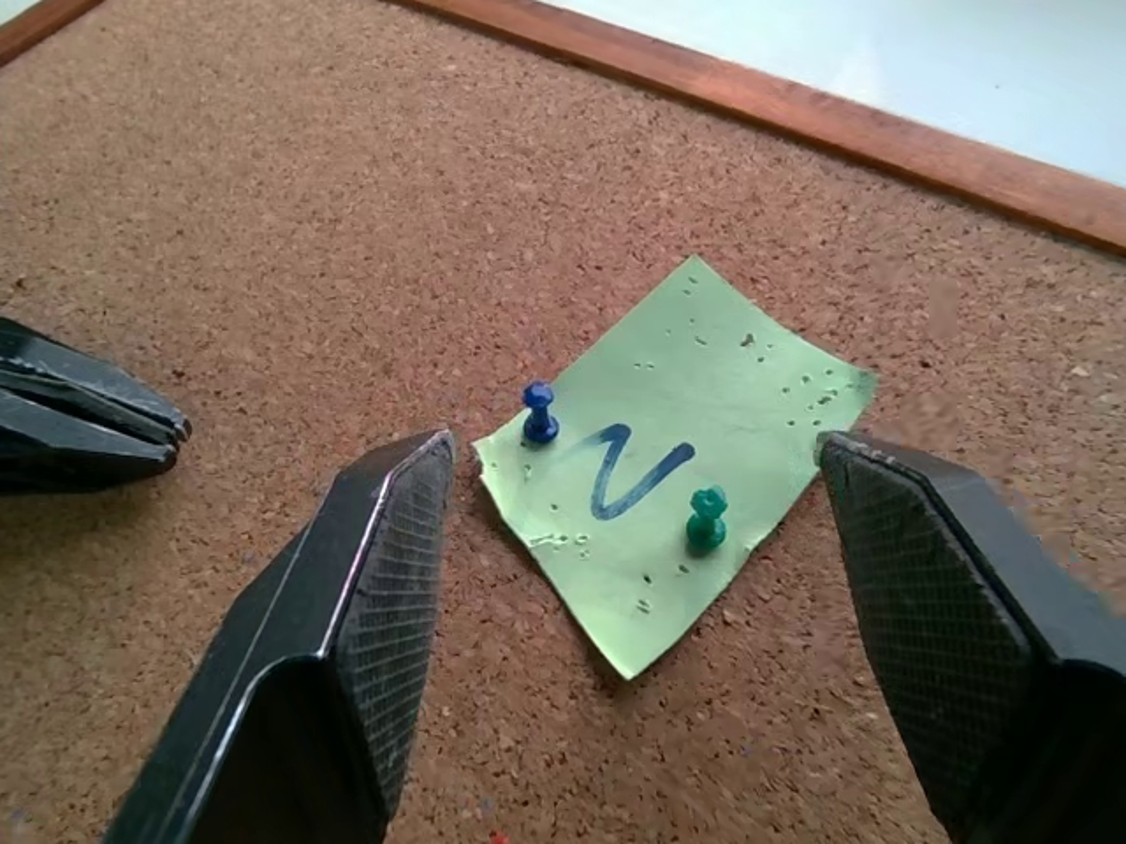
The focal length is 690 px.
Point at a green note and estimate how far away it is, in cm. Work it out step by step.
Location: (704, 422)
Edge pixels: (590, 346), (761, 543)
Size in the image = √((761 − 590)² + (543 − 346)²) = 261 px
Real size ≈ 5.5 cm
Depth = focal length × real size / size in the image = 690 × 5.5 / 261 = 14.5 cm
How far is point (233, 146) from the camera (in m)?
0.199
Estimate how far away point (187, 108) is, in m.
0.210
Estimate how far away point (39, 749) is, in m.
0.121
